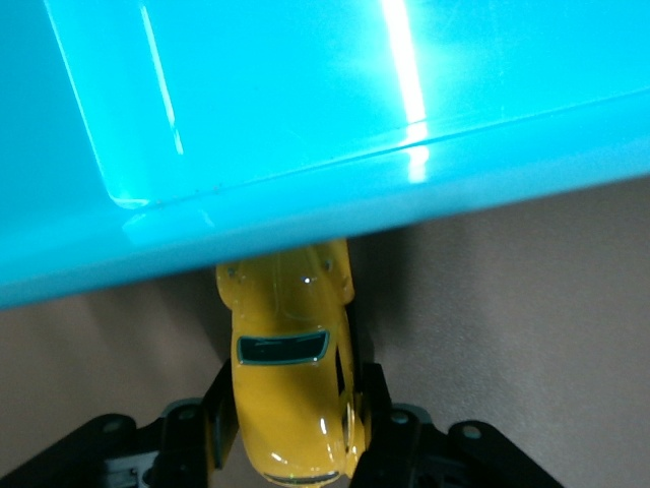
the car at (x=290, y=408)–the spot at pixel (x=398, y=87) distance = 4.5 inches
depth at the spot at pixel (x=561, y=350) = 6.0 inches
the spot at pixel (x=506, y=40) distance from lens = 5.1 inches
depth of the spot at pixel (x=579, y=391) = 6.1 inches
viewer distance to the car at (x=290, y=408) = 5.0 inches
the spot at pixel (x=283, y=139) z distance from camera = 5.6 inches
measured depth of the spot at pixel (x=398, y=87) = 5.4 inches
